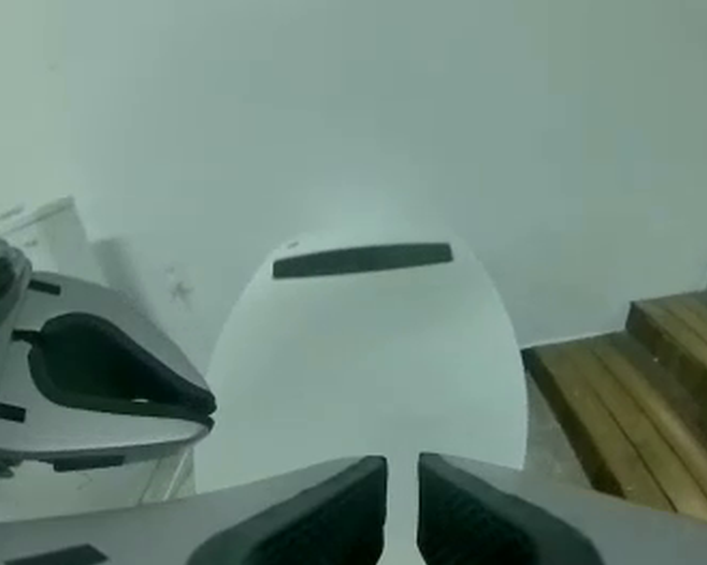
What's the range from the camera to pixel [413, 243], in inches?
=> 21.2 in
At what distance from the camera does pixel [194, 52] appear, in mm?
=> 576 mm
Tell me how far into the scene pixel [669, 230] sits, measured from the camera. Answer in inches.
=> 26.3 in
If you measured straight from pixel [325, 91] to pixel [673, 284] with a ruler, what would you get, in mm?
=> 1140 mm
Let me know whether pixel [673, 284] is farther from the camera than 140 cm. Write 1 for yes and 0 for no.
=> 0
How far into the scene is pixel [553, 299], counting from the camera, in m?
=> 0.789 m
